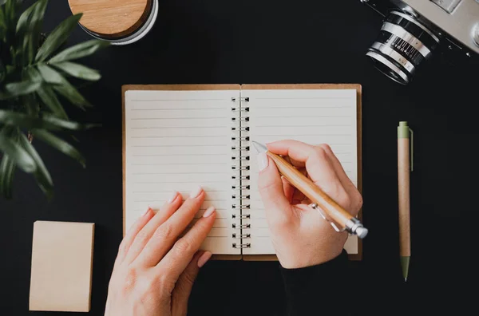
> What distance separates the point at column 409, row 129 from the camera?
Approx. 520 millimeters.
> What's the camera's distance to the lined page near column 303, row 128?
Approx. 519 millimeters.
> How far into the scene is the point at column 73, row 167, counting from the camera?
Approx. 530 millimeters.
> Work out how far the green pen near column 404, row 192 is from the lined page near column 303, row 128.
Approx. 104 millimeters.
